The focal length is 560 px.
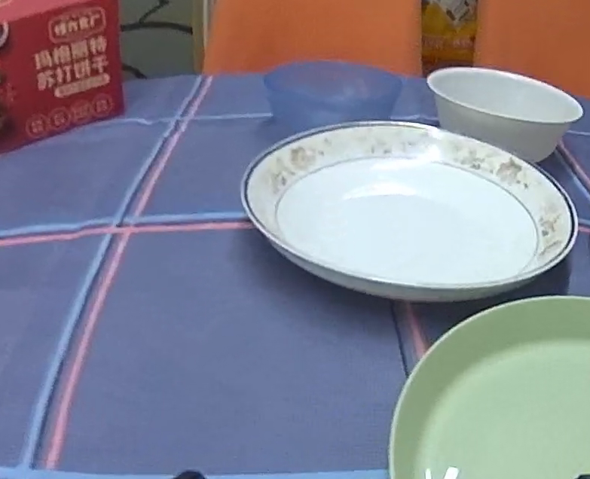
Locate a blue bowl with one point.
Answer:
(331,91)

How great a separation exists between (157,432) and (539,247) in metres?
0.20

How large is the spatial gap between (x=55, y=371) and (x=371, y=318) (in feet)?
0.46

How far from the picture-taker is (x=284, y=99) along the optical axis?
372mm

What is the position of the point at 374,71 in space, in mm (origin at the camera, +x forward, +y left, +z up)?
(417, -56, 130)

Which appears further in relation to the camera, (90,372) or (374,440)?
(90,372)

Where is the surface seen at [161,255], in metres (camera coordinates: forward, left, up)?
(0.283, 0.068, -0.007)

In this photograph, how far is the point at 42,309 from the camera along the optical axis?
0.25 meters

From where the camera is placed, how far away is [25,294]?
26.1 centimetres

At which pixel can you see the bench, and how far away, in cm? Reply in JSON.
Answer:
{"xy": [77, 332], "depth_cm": 23.7}

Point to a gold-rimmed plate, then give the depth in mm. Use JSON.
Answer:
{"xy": [409, 212], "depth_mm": 307}

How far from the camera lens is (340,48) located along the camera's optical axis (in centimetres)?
88.8

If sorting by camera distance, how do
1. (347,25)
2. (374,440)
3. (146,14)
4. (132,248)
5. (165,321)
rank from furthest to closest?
(146,14) → (347,25) → (132,248) → (165,321) → (374,440)

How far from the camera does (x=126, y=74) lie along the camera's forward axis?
57.97 inches

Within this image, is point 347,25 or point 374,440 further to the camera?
point 347,25

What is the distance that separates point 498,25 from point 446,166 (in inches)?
27.06

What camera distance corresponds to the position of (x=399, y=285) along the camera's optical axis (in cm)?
22.1

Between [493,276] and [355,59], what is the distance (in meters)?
0.70

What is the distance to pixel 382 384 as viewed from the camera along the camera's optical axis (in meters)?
0.21

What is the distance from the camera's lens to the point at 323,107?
36.7 cm
